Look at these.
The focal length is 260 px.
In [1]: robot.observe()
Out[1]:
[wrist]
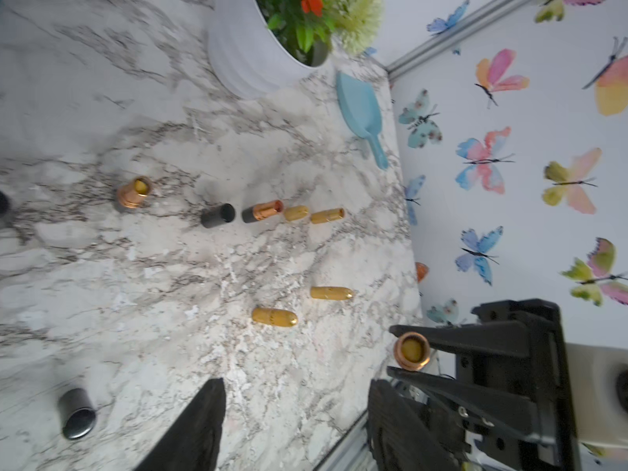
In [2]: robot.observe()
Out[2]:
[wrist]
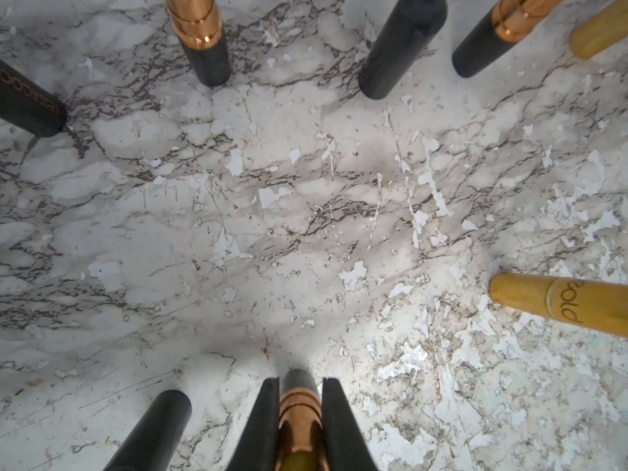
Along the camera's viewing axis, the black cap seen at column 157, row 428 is 4 inches out.
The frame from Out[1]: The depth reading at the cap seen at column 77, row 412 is 7 inches.
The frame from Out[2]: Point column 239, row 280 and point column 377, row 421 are 4 inches apart.
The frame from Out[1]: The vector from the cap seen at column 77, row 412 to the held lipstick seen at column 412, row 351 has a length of 9 inches.
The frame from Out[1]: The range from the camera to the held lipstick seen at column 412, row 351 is 6 inches.
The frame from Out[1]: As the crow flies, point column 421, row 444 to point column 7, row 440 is 11 inches.
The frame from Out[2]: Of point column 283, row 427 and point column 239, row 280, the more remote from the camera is point column 239, row 280.
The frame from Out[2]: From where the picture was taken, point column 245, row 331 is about 5 inches away.
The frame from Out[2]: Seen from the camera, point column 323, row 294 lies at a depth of 6 inches.
